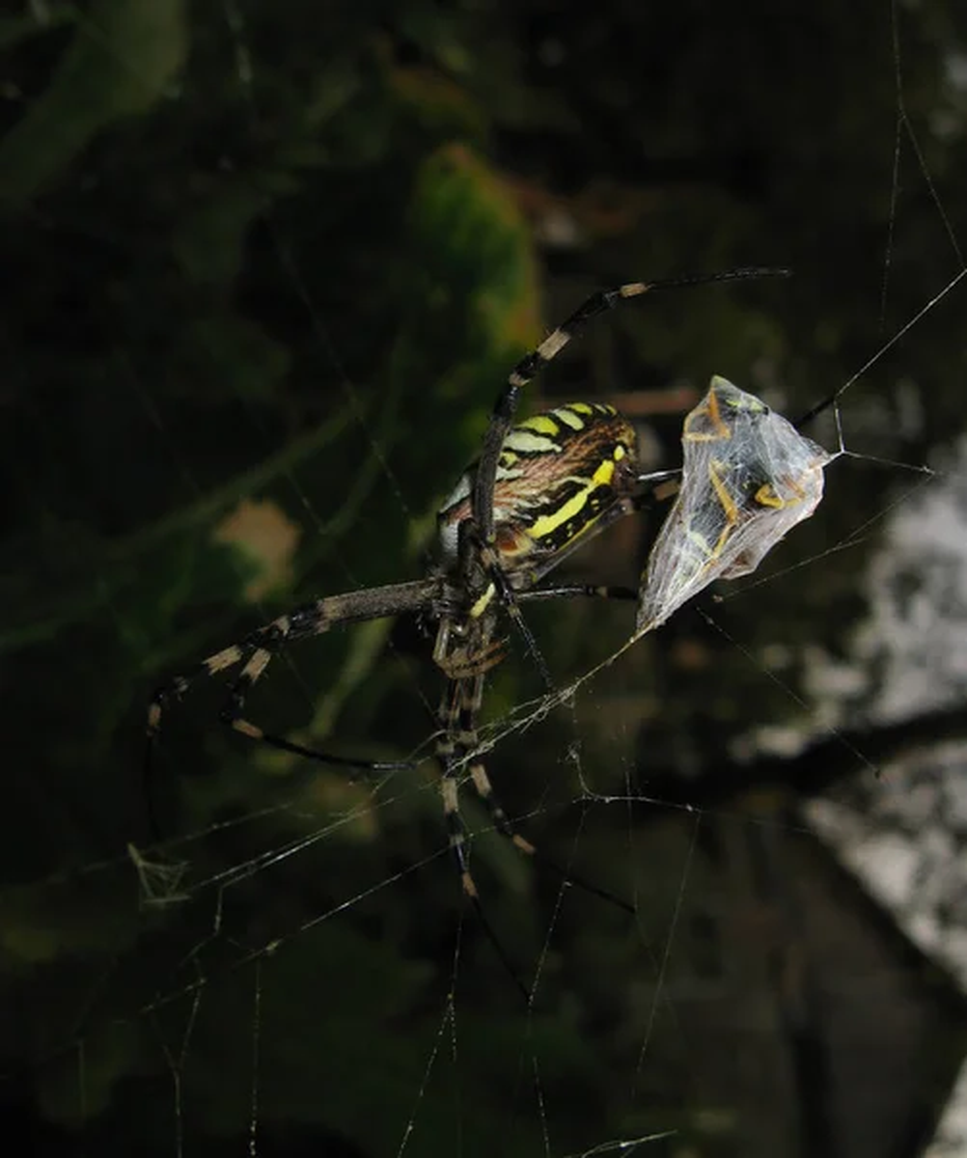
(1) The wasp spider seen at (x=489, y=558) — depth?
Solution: 9.2 cm
